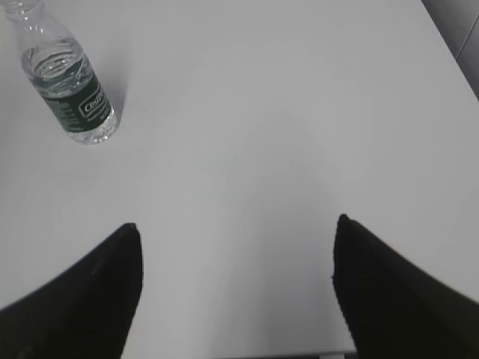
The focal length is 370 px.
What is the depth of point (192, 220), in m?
0.374
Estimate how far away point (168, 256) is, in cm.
35.5
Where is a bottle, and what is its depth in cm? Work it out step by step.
Pixel: (68, 83)
Edges: (32, 85), (83, 48)
Apparent size = √((83 - 32)² + (85 - 48)²) = 63 px
Actual size ≈ 6.0 cm
Depth = focal length · actual size / apparent size = 370 · 6.0 / 63 = 35.2 cm
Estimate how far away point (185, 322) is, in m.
0.321
